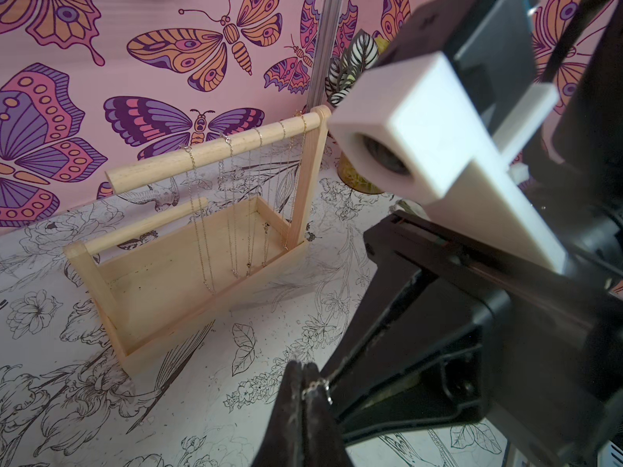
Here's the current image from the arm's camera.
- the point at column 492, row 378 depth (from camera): 109 mm
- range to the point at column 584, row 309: 85 mm
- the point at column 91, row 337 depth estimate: 334 mm
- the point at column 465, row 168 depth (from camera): 73 mm
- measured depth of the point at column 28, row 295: 351 mm
